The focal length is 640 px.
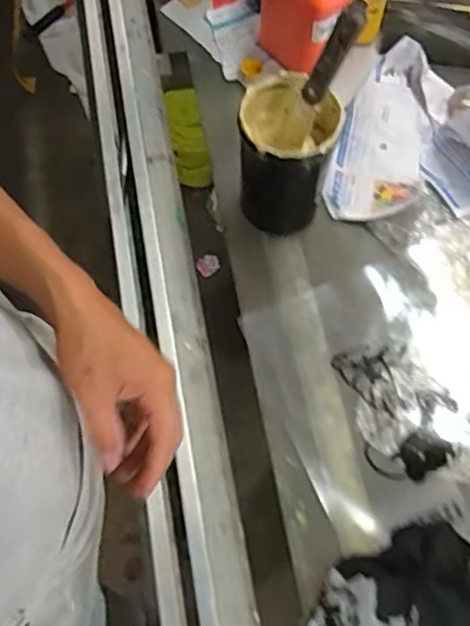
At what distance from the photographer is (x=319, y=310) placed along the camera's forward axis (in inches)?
27.73

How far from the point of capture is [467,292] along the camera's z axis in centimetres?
71.0

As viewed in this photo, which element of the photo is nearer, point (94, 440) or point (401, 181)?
point (94, 440)

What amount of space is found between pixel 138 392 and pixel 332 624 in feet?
0.92

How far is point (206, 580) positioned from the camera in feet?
1.98

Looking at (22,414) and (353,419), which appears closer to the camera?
(22,414)

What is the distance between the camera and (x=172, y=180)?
76.3cm

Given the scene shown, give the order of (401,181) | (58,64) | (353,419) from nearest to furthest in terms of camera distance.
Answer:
1. (353,419)
2. (401,181)
3. (58,64)

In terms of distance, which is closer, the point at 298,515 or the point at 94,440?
the point at 94,440

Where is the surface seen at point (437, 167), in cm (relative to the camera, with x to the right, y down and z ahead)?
(24.3, -17.5, 76.3)

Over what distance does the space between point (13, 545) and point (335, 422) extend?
353 millimetres

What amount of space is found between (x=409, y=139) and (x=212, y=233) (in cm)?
78.5

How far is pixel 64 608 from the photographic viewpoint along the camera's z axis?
55.3 cm

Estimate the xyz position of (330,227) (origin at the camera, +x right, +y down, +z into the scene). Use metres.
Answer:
(0.111, -0.099, 0.741)

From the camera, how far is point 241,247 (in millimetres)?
729

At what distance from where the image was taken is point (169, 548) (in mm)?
607

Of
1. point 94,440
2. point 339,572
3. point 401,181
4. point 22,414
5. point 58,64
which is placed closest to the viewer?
point 22,414

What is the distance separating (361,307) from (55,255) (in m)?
0.36

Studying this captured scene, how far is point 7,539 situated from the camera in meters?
0.41

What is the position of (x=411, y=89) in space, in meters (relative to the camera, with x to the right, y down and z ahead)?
(0.227, -0.288, 0.811)

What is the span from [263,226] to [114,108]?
0.790ft

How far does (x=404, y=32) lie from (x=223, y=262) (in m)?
0.75

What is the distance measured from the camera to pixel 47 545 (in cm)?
44.1
